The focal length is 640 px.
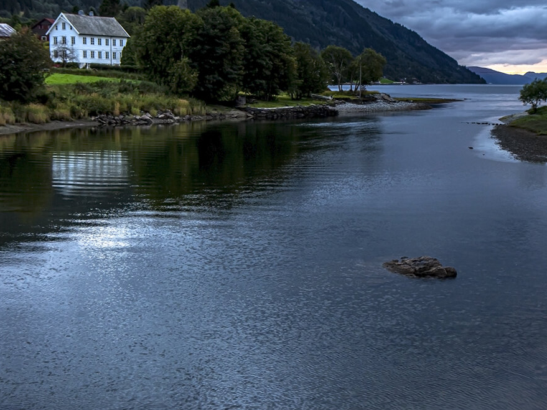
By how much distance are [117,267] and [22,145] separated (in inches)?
1397

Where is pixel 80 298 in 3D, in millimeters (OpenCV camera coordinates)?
(-4616, 2255, 15601)

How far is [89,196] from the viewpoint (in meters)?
29.0

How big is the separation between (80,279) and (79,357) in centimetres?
492

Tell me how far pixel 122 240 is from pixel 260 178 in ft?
51.9

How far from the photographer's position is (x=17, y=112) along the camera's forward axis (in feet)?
213

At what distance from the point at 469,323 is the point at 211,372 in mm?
5925

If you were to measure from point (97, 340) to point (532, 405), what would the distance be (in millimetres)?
8386

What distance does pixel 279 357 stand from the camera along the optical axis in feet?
40.7

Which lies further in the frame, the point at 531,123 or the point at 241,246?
the point at 531,123

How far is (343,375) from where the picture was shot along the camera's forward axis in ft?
38.3

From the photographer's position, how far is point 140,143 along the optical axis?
2145 inches

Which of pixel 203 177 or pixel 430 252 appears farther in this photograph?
pixel 203 177

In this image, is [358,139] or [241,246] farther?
[358,139]

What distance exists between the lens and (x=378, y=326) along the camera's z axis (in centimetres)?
1391

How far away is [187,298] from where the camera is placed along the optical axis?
15656mm

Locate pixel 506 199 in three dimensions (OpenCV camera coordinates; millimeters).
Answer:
(10660, -258, 28768)

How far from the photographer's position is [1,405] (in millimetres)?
10637

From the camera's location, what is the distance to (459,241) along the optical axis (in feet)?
69.0

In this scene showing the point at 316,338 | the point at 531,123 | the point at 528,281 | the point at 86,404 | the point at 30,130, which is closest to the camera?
the point at 86,404

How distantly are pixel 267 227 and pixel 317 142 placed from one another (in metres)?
38.3

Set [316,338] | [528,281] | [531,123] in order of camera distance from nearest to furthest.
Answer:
[316,338]
[528,281]
[531,123]

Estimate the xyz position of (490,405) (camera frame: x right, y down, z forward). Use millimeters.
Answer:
(3628, 3360, 10505)
